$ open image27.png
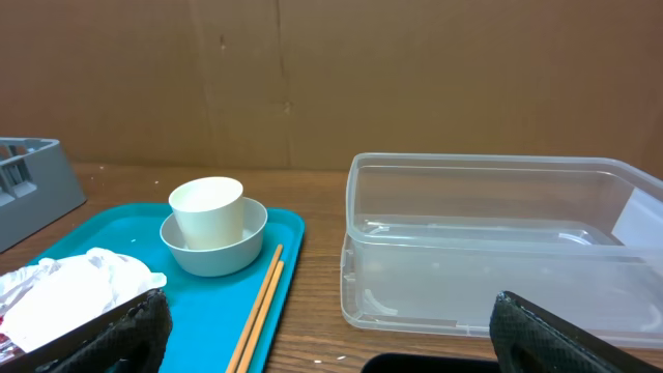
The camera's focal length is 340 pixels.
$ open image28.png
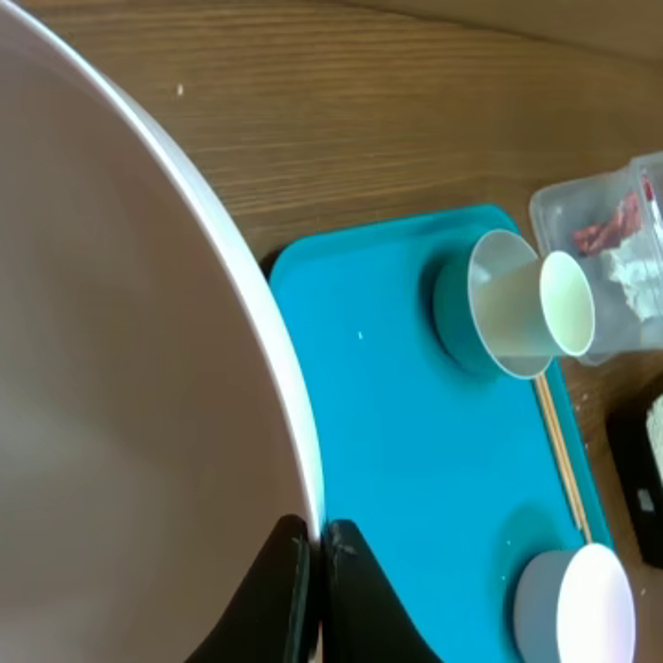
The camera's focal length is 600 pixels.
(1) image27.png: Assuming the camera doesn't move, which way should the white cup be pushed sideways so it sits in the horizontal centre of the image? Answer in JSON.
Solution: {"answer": "right"}
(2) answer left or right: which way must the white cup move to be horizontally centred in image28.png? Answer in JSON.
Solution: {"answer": "left"}
